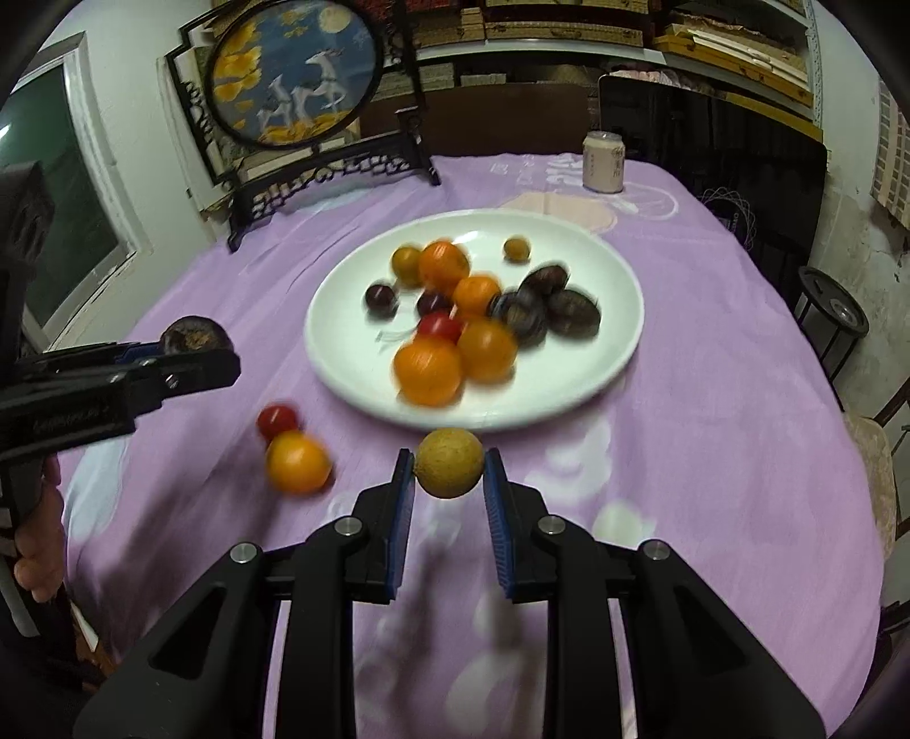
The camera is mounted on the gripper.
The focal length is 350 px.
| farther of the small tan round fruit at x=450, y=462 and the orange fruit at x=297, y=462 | the orange fruit |
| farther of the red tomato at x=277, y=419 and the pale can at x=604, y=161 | the pale can |
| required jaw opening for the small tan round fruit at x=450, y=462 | 2 cm |
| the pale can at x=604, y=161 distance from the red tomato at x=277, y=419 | 51 cm |
